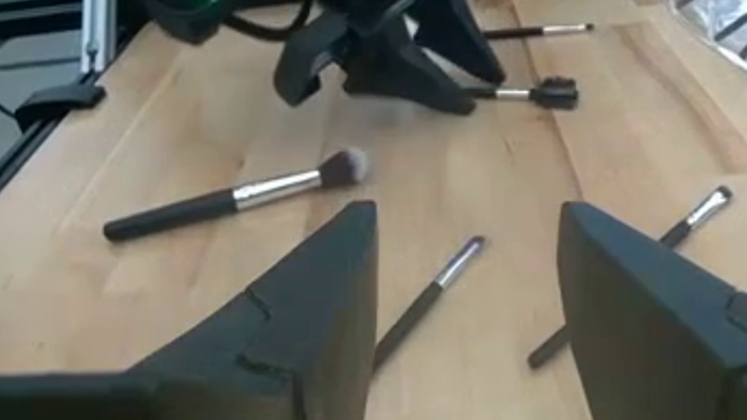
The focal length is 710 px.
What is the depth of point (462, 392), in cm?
25.4
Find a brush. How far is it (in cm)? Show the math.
Position in the image: (343, 172)
Endpoints: (113, 239), (367, 161)
Span in the image = sqrt((367 - 113)**2 + (239 - 161)**2) = 266 px
Real span ~ 13.6 cm
Depth = focal length * real span / span in the image = 710 * 13.6 / 266 = 36.3 cm
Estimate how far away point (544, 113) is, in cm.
42.1
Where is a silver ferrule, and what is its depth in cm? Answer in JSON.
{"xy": [473, 247], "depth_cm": 31.9}
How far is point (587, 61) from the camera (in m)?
0.471
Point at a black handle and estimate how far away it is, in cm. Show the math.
Position in the image: (208, 206)
Endpoints: (104, 233), (232, 200)
Span in the image = sqrt((232 - 104)**2 + (233 - 200)**2) = 132 px
Real span ~ 6.6 cm
Depth = focal length * real span / span in the image = 710 * 6.6 / 132 = 35.5 cm
